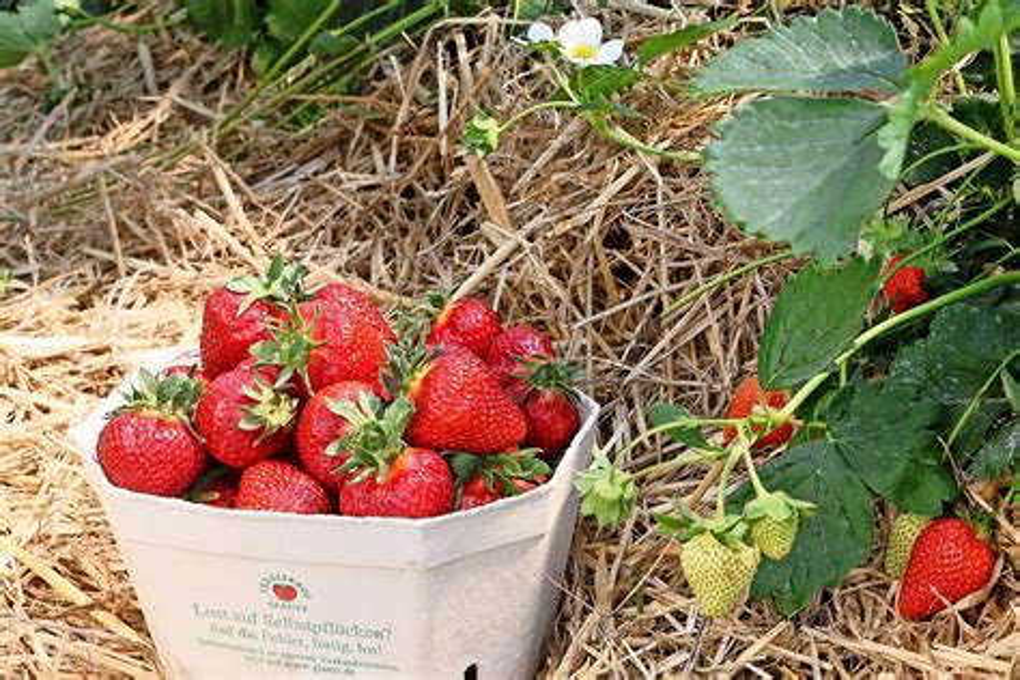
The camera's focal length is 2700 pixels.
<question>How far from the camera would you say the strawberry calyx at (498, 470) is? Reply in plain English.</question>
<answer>From the lens, the strawberry calyx at (498, 470) is about 101.3 cm away.</answer>
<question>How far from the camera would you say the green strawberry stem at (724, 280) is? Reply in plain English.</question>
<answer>From the lens, the green strawberry stem at (724, 280) is about 108.1 cm away.</answer>
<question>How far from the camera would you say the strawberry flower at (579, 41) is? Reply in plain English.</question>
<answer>From the lens, the strawberry flower at (579, 41) is about 109.5 cm away.</answer>
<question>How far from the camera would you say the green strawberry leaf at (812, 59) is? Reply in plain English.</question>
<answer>From the lens, the green strawberry leaf at (812, 59) is about 90.9 cm away.</answer>
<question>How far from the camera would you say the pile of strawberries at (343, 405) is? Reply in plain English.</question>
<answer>From the lens, the pile of strawberries at (343, 405) is about 99.1 cm away.</answer>
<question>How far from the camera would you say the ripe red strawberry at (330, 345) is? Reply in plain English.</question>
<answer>From the lens, the ripe red strawberry at (330, 345) is about 102.9 cm away.</answer>
